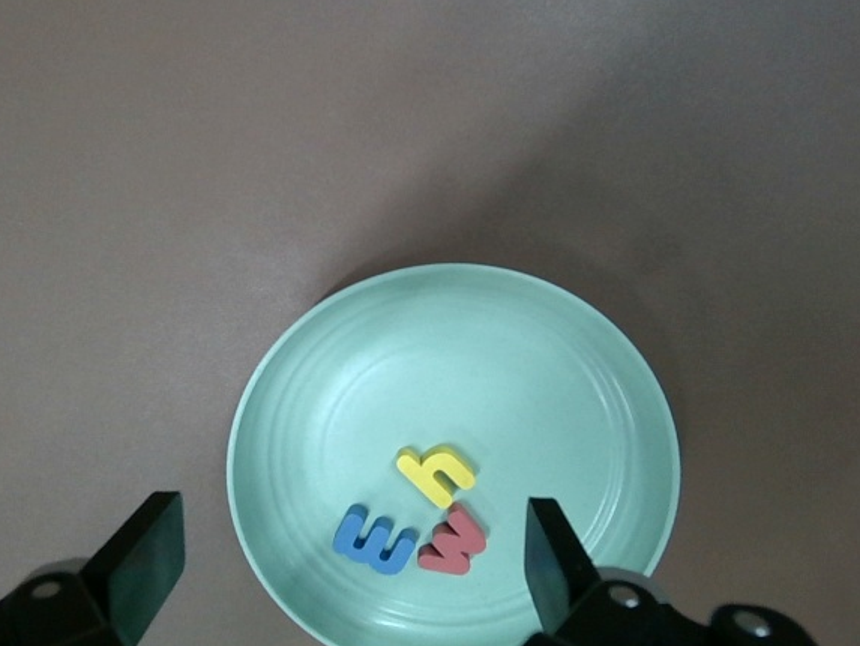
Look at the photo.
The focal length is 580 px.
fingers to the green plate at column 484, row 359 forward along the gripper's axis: 4 inches
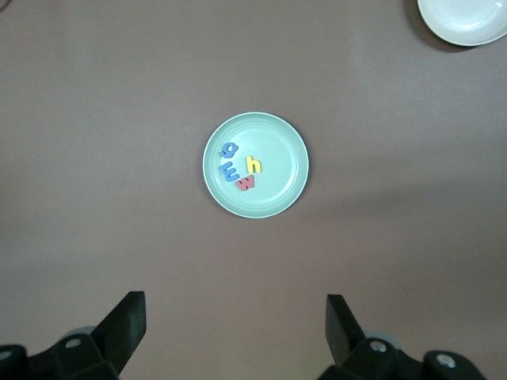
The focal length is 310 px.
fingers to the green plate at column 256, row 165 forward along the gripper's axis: 17 inches
